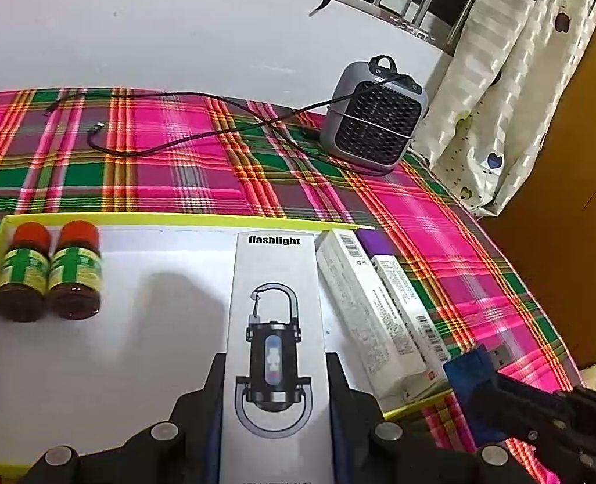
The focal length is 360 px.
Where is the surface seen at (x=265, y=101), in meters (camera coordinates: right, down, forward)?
(-0.067, -0.302, 0.719)

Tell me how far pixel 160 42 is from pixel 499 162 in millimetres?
835

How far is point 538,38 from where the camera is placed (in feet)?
2.09

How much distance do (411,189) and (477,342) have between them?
0.25 metres

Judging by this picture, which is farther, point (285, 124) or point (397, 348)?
point (285, 124)

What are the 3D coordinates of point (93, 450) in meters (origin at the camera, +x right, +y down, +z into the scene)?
(-0.098, 0.100, 0.129)

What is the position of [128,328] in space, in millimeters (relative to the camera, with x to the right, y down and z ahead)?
(-98, 49, 185)

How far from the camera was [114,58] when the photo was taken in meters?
0.52

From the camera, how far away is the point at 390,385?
207 mm

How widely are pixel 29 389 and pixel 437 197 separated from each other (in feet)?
1.73

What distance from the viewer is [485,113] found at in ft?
2.56

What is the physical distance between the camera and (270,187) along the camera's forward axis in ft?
1.15

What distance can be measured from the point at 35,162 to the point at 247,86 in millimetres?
502

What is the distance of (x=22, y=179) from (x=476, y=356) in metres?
0.36

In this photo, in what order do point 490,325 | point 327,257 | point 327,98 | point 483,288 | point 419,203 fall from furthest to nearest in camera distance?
point 327,98 > point 419,203 > point 483,288 > point 490,325 > point 327,257

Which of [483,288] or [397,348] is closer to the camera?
[397,348]

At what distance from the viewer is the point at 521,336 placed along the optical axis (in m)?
0.33

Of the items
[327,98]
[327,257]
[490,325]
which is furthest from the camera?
[327,98]

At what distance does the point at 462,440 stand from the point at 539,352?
0.19 metres

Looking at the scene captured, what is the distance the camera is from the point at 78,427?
0.440 feet

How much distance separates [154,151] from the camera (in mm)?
318

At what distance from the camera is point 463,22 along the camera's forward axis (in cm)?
74.1
